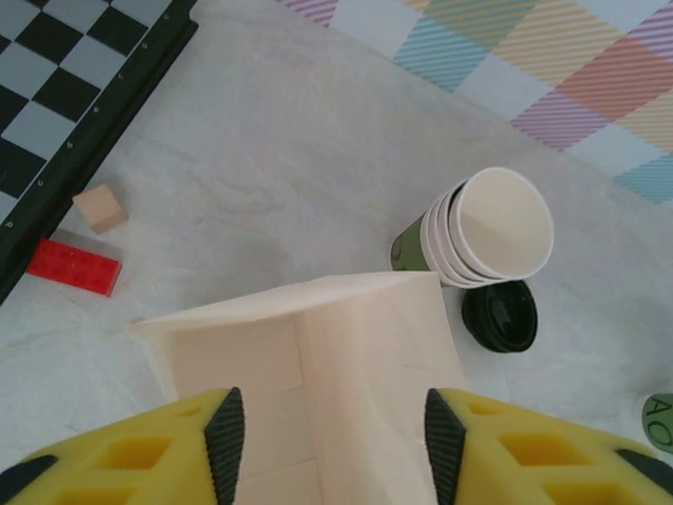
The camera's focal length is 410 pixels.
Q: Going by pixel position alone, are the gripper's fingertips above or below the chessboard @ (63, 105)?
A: In the image, the gripper's fingertips are below the chessboard @ (63, 105).
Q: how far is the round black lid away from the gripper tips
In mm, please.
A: The gap is 409 millimetres.
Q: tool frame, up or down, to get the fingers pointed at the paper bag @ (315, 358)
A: It's down in the gripper's frame.
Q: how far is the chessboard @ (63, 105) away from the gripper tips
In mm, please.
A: The gap is 382 millimetres.
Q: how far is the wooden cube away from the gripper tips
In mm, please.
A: The gap is 334 millimetres.
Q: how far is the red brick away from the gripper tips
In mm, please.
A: The gap is 335 millimetres.
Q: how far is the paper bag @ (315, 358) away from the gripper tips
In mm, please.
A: The gap is 291 millimetres.
